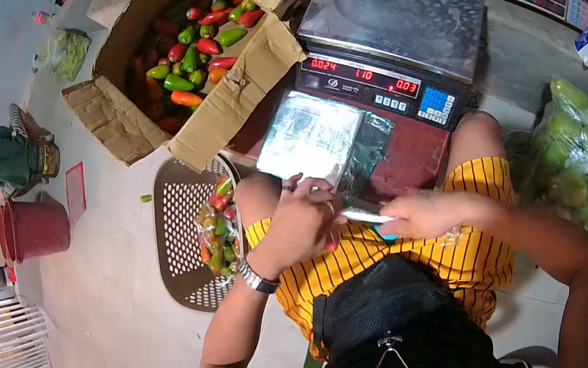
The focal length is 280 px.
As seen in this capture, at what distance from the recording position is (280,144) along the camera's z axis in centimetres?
59.4

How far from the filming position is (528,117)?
0.755 meters

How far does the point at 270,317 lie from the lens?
94.4cm

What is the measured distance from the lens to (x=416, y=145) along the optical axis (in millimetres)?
523

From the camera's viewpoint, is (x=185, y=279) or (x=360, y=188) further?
(x=185, y=279)

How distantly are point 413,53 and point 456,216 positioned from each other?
0.951ft

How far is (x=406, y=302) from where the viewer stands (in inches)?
13.87

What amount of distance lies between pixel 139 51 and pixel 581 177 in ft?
3.683

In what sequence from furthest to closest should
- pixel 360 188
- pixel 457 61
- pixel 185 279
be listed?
pixel 185 279
pixel 360 188
pixel 457 61

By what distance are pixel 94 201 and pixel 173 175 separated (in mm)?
980

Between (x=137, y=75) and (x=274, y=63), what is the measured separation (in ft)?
1.268

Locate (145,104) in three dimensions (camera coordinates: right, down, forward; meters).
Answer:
(-0.381, -0.197, 0.611)

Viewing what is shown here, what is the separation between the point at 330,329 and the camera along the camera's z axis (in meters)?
0.411

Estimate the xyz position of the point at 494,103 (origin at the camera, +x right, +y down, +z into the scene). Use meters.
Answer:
(0.746, -0.308, 0.811)

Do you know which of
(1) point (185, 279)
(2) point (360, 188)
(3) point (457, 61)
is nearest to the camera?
(3) point (457, 61)

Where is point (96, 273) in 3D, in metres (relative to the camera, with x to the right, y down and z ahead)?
(-1.190, 0.517, 1.275)

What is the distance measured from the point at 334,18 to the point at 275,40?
0.121 meters

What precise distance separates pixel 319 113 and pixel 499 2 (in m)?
0.554

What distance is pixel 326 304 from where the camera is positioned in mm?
448

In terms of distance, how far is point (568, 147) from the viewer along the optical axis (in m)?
0.393

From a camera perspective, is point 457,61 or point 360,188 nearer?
point 457,61

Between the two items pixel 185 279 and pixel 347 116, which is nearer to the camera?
pixel 347 116

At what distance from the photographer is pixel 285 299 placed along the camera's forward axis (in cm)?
49.2
